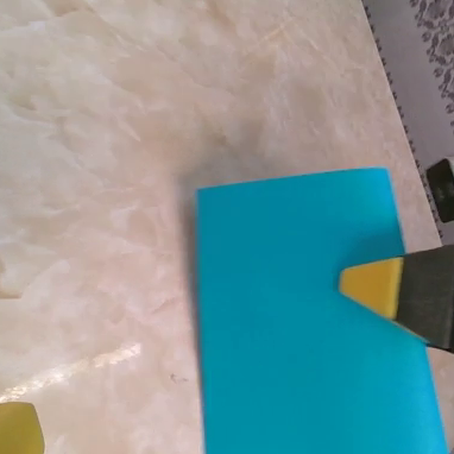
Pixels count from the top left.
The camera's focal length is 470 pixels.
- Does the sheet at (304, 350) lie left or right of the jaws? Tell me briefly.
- I'd say right.
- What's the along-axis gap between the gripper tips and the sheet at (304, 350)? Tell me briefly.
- About 15.7 cm along the axis.
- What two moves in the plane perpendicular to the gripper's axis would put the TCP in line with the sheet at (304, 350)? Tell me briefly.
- Shift 2.4 cm right and 9.9 cm down.
